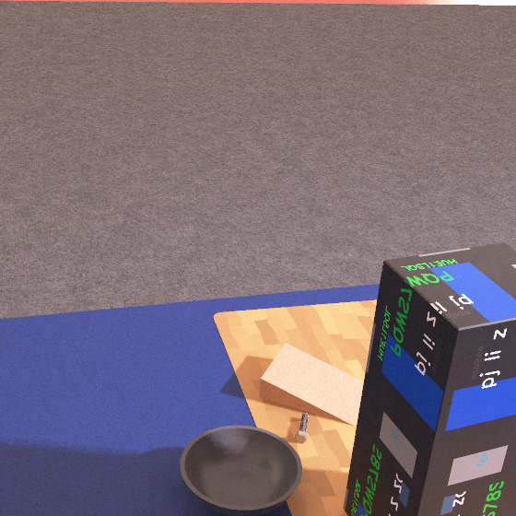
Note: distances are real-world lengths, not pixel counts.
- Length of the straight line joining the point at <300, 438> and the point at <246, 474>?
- 56 mm
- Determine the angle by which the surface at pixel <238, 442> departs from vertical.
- 33°
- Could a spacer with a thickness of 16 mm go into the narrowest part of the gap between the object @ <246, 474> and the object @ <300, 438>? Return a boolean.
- True
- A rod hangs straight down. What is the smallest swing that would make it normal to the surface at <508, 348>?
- 90°
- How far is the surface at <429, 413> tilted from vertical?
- 0°
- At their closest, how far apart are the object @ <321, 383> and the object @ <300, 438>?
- 9 mm
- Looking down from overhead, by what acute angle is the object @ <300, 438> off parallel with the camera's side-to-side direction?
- 80°
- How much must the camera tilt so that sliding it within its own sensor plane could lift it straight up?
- 28°
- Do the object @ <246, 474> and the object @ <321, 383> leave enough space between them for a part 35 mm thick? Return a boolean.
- True
